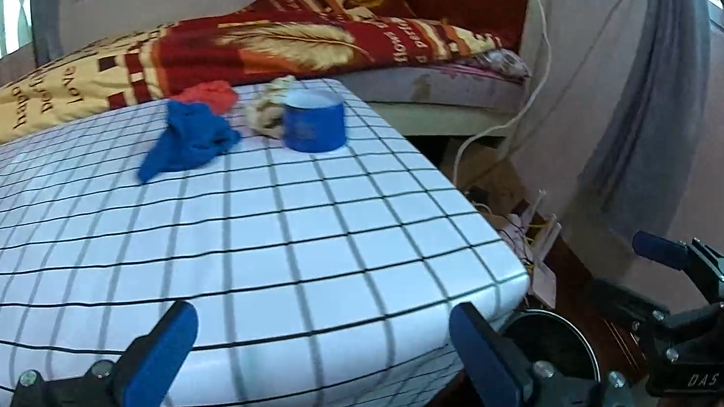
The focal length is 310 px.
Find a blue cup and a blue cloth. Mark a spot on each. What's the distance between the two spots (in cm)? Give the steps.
Blue cup: at (313, 121), depth ≈ 30.6 cm
Blue cloth: at (194, 137), depth ≈ 29.8 cm
Gap in the image plane ≈ 12.8 cm
Depth gap = 30.6 - 29.8 = 0.8 cm
Total distance = √(gap in the image plane² + depth gap²) = √(12.8² + 0.8²) = 12.8 cm
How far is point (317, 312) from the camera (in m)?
0.177
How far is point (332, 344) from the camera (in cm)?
16.4
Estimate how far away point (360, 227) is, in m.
0.237
